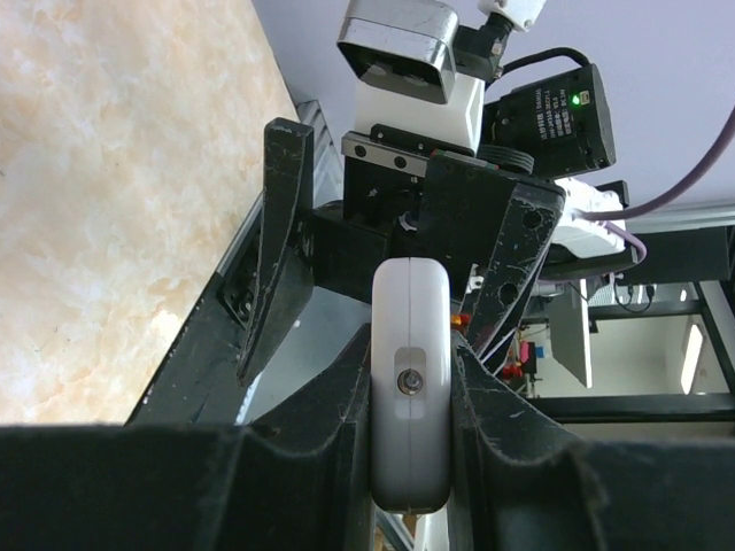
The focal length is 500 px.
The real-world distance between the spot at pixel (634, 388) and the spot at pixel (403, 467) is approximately five hundred thirteen centimetres.
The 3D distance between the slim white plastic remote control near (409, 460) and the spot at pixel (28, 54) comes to thirty-nine centimetres.
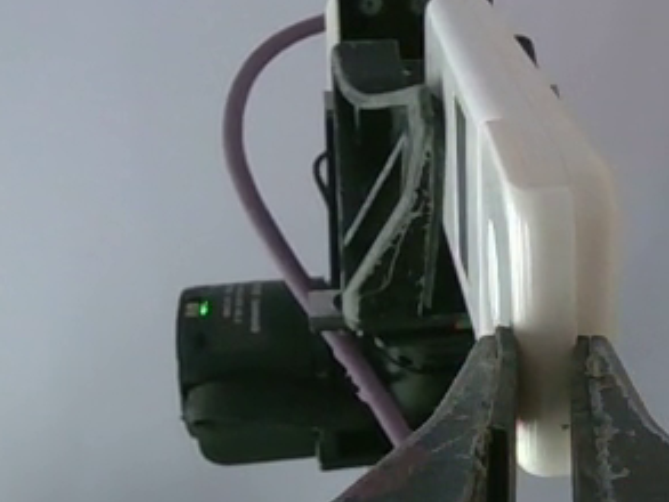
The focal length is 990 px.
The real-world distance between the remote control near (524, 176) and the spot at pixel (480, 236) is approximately three centimetres.
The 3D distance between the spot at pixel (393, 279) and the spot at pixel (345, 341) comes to ten centimetres.
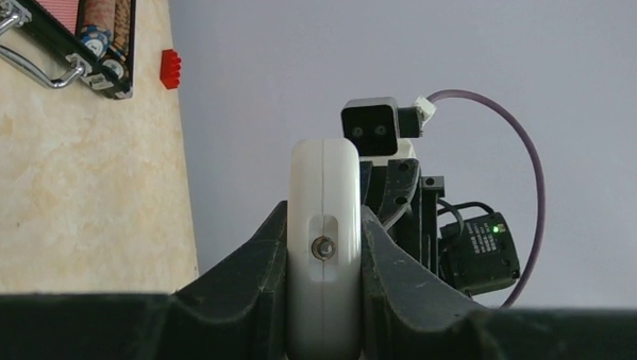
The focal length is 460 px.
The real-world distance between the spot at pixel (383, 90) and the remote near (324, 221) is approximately seventy-nine centimetres.
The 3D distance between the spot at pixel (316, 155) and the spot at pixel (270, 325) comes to four centimetres.
